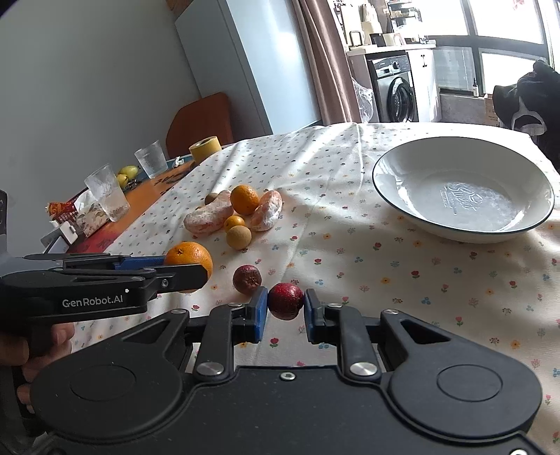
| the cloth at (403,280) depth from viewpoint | 191 millimeters. |
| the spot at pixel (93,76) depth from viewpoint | 866 millimeters. |
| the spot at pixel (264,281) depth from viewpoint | 237 millimeters. |
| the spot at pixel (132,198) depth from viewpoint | 620 millimeters. |
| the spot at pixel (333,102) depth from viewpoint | 1190 millimeters. |
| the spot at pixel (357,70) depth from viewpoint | 1377 millimeters. |
